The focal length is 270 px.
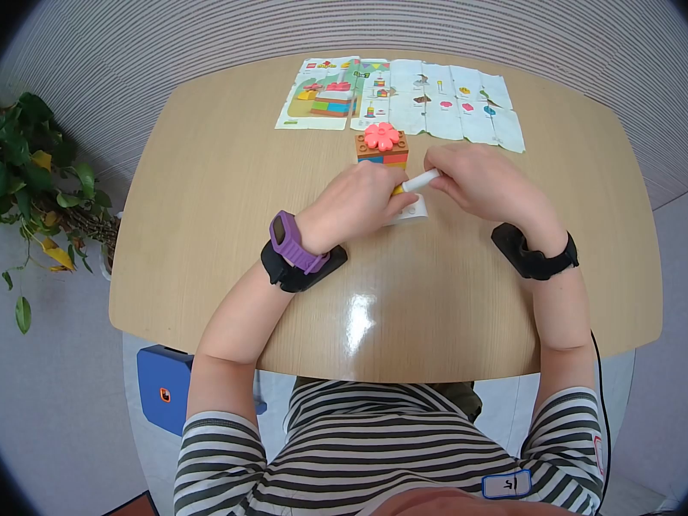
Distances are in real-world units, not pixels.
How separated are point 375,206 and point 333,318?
15.5 cm

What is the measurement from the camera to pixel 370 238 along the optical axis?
338 mm

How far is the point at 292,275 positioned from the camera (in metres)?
0.245

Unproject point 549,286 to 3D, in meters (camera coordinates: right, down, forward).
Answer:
(0.205, 0.028, 0.204)

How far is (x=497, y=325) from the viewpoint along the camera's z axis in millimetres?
297

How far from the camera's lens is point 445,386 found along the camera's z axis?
1.221ft

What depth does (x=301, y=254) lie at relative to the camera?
222 mm

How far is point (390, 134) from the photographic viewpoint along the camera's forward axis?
28.3cm

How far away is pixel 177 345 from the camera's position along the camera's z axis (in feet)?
1.135

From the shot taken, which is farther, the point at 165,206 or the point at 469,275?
the point at 165,206

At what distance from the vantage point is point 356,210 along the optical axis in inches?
9.10

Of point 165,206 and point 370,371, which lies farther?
point 165,206

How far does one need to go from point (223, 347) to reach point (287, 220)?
0.505 ft

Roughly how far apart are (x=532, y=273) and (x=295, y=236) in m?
0.235

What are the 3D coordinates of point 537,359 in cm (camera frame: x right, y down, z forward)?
(26.8, 14.3, 27.6)

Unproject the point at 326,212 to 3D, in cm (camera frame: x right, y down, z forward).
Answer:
(-1.6, -4.0, 23.3)

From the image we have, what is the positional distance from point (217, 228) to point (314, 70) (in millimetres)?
344

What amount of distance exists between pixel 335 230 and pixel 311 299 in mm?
131

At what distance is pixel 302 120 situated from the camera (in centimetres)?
38.8

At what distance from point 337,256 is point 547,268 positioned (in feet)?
0.721
